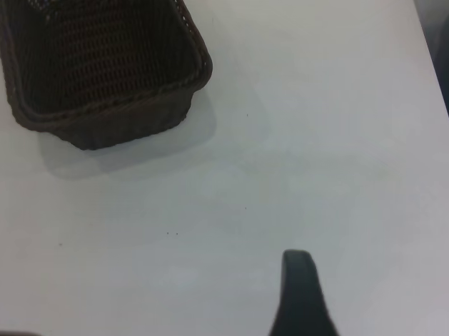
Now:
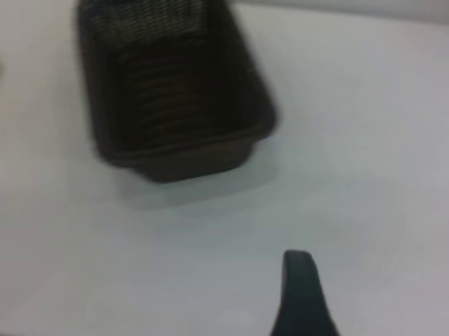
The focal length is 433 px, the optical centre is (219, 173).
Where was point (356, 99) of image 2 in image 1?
[288, 49]
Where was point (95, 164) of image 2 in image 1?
[18, 135]
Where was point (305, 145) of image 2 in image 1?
[240, 99]
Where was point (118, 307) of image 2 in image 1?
[57, 281]
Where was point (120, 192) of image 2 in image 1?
[49, 162]
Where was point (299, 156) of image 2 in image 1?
[235, 110]
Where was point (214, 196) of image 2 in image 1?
[151, 158]
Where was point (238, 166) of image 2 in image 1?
[174, 125]
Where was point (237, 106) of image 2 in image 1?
[166, 62]
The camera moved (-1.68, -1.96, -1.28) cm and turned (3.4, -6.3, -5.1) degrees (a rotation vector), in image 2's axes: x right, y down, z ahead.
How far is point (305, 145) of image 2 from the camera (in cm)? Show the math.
Same point in image 1: (240, 99)
Lens distortion: small
With the camera's turn undone = (240, 99) rotated by (-3.4, 6.3, 5.1) degrees = (293, 129)
Shift in y = 129 - 145 = -16 px
Pixels from centre = 129 - 173 = -44 px
Depth = (focal length * move down - pixels from centre * move ahead) / shift = (433 * (-1.96) - (-44) * (-1.28)) / (-16) = (-848.68 - 56.32) / (-16) = -905 / (-16) = 56.6 cm
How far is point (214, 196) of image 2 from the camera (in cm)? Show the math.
Same point in image 1: (151, 158)
Lens distortion: small
With the camera's turn undone = (151, 158) rotated by (-3.4, 6.3, 5.1) degrees = (200, 180)
Shift in y = 180 - 196 = -16 px
Pixels from centre = 180 - 173 = 7 px
Depth = (focal length * move down - pixels from centre * move ahead) / shift = (433 * (-1.96) - 7 * (-1.28)) / (-16) = (-848.68 - (-8.96)) / (-16) = -839.72 / (-16) = 52.5 cm
